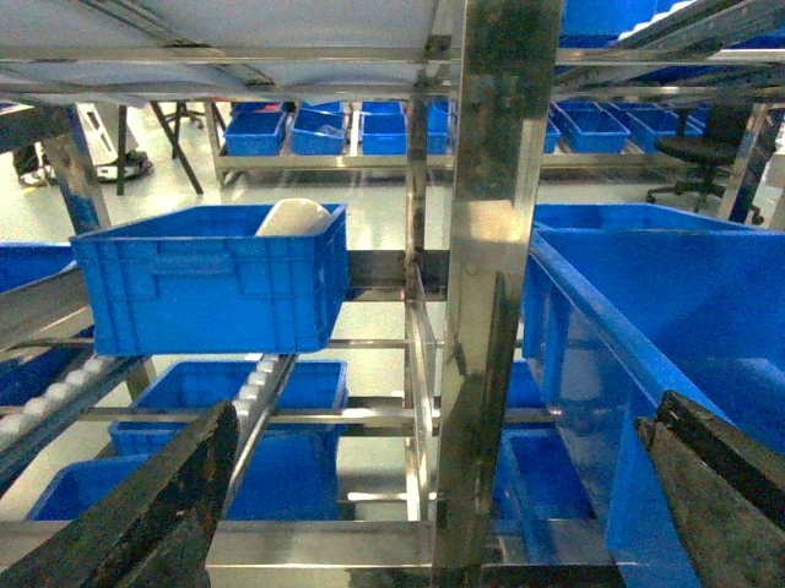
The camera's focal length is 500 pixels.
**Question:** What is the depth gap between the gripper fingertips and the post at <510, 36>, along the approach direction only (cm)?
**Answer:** 14.1

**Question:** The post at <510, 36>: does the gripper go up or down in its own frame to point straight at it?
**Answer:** up

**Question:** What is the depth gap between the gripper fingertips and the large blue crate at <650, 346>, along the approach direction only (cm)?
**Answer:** 16.7

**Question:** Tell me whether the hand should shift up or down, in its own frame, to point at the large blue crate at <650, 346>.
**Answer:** down

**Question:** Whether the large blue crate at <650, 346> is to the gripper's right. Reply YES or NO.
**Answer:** YES

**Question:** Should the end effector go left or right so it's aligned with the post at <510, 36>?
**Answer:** right

